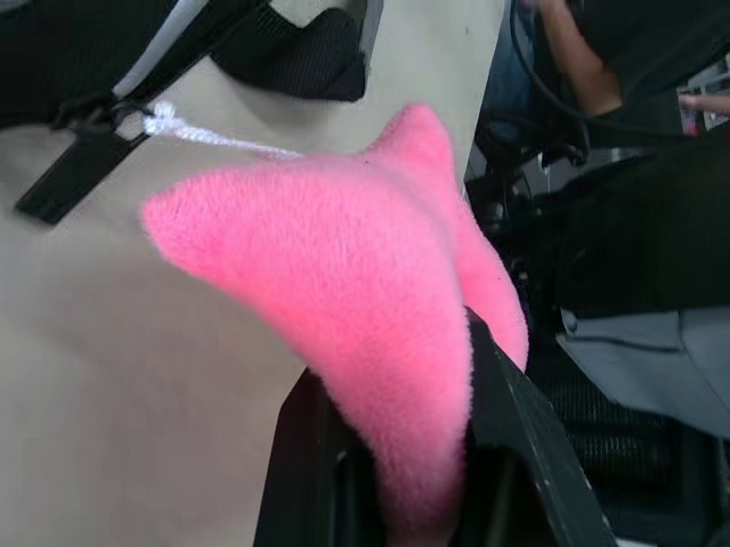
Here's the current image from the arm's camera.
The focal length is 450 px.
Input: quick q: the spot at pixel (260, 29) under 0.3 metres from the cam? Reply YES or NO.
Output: YES
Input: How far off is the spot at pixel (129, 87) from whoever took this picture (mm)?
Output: Approximately 105 millimetres
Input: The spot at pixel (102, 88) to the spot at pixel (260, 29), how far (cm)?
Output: Approximately 5.9 centimetres
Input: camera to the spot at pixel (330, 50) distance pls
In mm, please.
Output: Approximately 156 millimetres
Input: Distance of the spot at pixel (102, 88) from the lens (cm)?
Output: Approximately 10.0 centimetres
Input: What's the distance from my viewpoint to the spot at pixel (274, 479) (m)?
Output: Approximately 0.056 metres
